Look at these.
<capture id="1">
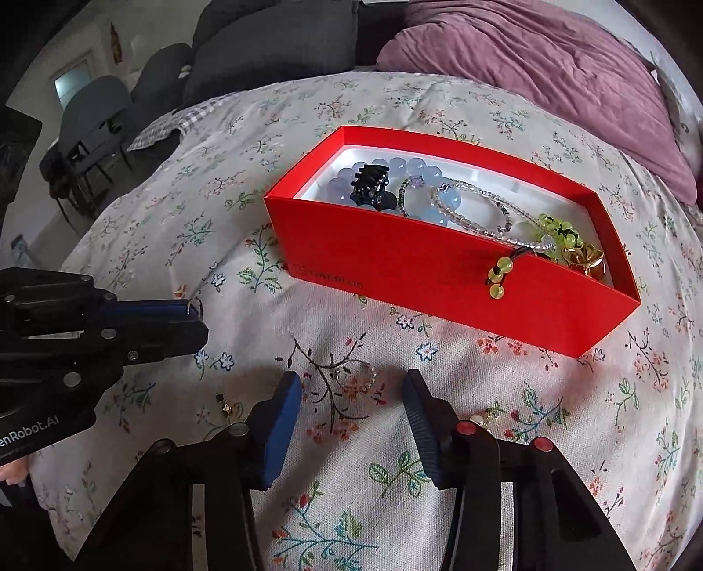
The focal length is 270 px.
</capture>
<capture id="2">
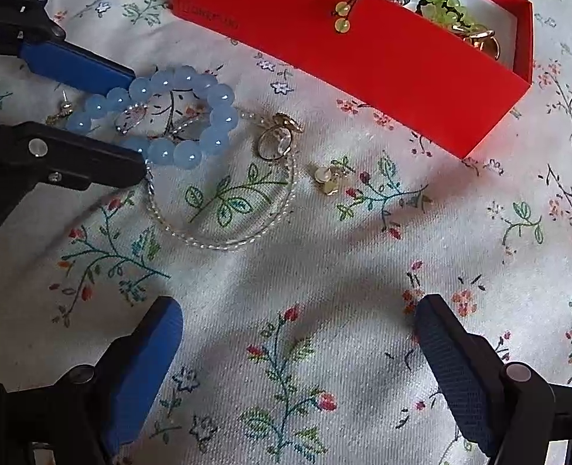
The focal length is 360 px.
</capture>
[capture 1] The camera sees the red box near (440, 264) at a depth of 4.1 inches.
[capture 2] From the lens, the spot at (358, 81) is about 5.9 inches away.
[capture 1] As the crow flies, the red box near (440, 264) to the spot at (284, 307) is 3.2 inches.
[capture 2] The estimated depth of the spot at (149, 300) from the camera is 4.7 inches.
